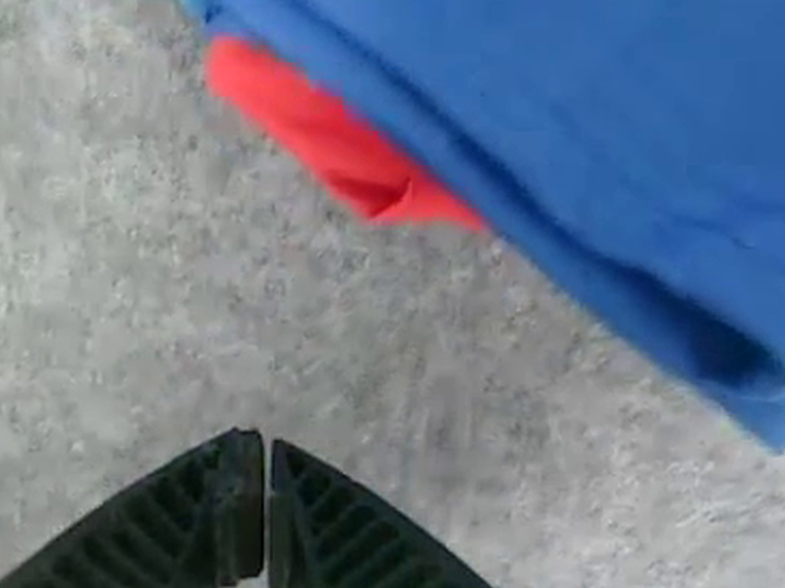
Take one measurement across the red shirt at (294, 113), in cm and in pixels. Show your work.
Actual size: about 5.0 cm
Opposite edges: (210, 44), (424, 220)
Size in pixels = sqrt((424 - 210)^2 + (220 - 44)^2) = 277 px
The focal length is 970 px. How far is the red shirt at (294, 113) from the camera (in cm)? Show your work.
Depth = focal length * actual size / size in pixels = 970 * 5.0 / 277 = 17.5 cm
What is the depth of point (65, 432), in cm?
23.9
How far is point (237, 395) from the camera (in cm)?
23.3
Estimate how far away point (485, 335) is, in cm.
22.4
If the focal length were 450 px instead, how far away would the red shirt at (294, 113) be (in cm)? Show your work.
Depth = focal length * actual size / size in pixels = 450 * 5.0 / 277 = 8.1 cm
